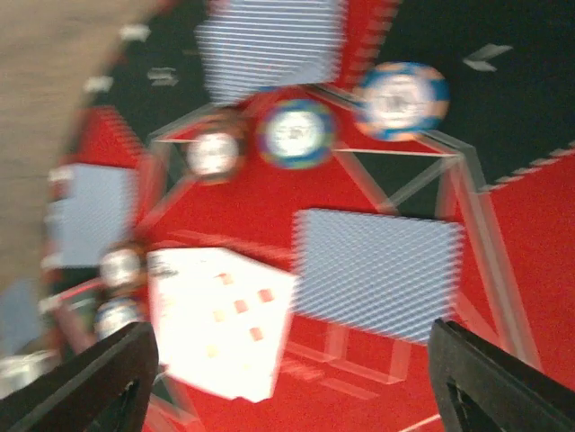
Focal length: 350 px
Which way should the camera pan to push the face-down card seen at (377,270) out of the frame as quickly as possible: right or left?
Left.

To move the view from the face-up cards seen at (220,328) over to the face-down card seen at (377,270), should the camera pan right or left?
Right.

